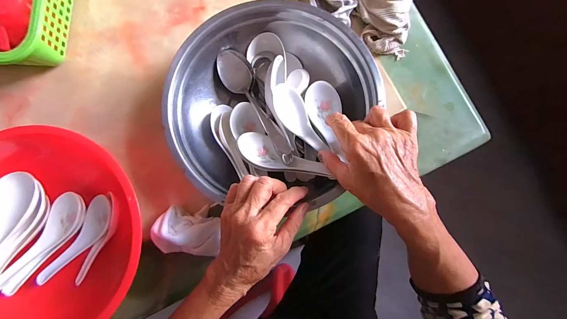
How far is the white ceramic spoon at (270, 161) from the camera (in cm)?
32.8
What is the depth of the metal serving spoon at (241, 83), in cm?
34.7
